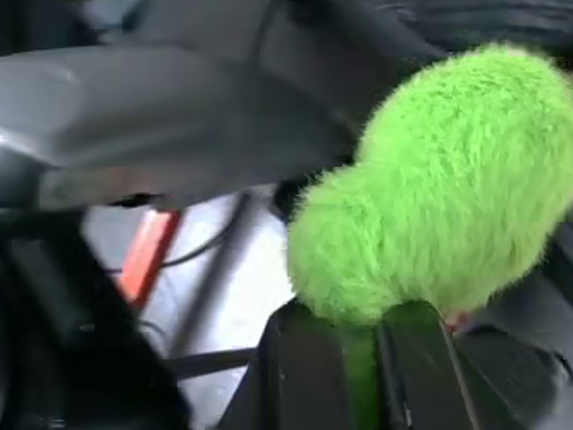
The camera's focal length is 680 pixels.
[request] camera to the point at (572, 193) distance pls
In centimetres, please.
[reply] 10.1 centimeters
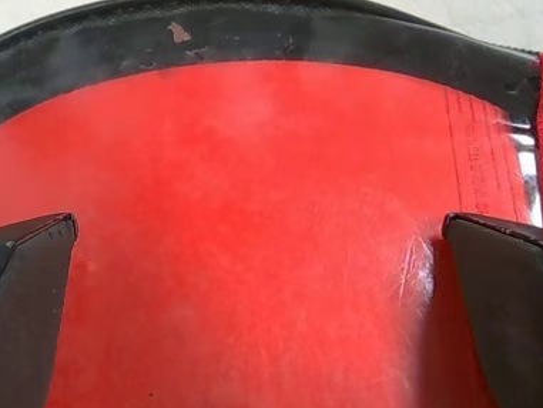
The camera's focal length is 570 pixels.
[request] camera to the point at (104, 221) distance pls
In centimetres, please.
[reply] 11.3 centimeters
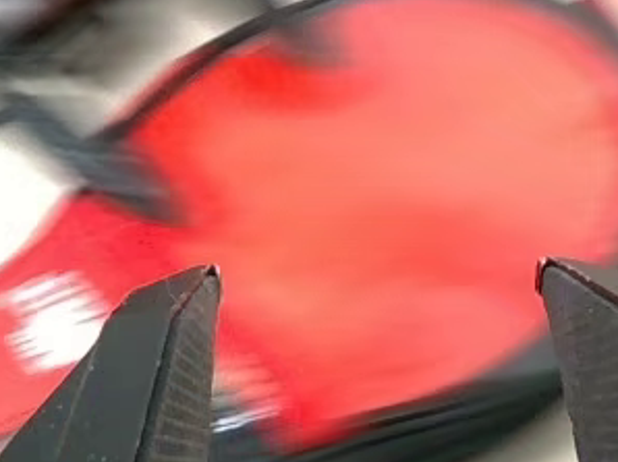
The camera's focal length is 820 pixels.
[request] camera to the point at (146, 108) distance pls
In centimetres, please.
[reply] 26.9 centimeters
